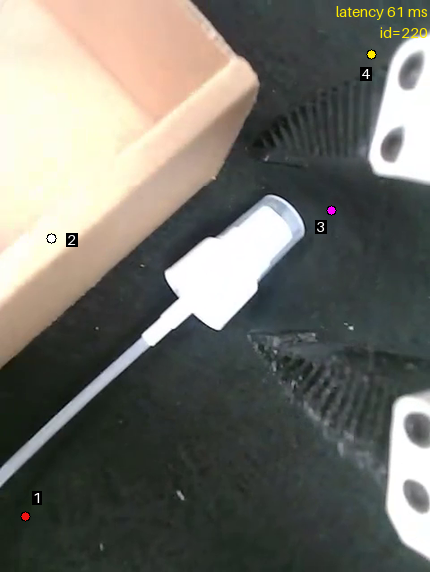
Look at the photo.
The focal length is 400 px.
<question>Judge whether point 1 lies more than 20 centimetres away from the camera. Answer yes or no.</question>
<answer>no</answer>
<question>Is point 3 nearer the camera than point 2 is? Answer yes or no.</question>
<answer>no</answer>
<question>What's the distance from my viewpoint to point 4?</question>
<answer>approx. 15.8 centimetres</answer>
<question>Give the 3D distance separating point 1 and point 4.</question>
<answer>approx. 20.1 centimetres</answer>
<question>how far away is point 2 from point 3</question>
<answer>approx. 10.7 centimetres</answer>
